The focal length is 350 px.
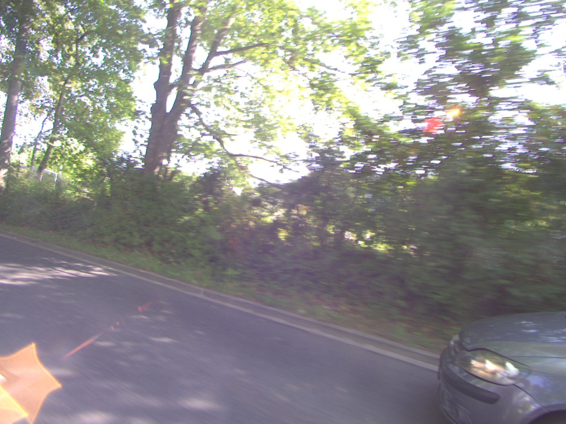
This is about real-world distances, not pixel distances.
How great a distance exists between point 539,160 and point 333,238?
331 centimetres

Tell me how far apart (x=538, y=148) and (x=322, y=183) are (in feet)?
11.8

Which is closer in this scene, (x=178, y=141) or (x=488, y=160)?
(x=488, y=160)

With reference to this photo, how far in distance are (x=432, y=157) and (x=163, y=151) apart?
6.78 meters

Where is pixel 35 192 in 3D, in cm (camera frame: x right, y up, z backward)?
(-821, 64, -1152)

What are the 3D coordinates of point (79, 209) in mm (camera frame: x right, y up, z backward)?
(-6053, 73, -10320)

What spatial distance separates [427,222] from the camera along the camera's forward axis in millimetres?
5267

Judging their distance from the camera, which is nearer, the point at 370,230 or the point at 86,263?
the point at 370,230

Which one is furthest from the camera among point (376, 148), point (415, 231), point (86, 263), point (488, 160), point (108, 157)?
point (108, 157)

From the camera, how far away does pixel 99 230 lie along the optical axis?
378 inches

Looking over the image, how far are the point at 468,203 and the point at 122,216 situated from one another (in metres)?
7.82

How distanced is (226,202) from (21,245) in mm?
5540

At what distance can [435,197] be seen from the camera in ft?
18.7

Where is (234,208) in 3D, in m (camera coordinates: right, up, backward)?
(-1.08, 0.07, -7.80)

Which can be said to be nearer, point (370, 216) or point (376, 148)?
point (370, 216)

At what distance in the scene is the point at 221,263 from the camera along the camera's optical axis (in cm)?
710

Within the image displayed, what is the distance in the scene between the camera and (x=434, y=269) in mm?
5192

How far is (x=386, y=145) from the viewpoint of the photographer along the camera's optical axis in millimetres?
6194

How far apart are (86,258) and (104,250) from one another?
16.9 inches

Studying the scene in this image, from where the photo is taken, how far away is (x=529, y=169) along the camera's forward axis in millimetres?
5644

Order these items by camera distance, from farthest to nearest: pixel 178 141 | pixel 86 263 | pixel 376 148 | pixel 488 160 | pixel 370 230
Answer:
pixel 178 141, pixel 86 263, pixel 370 230, pixel 376 148, pixel 488 160

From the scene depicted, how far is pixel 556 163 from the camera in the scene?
4753 millimetres

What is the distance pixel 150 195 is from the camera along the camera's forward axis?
8.87 metres
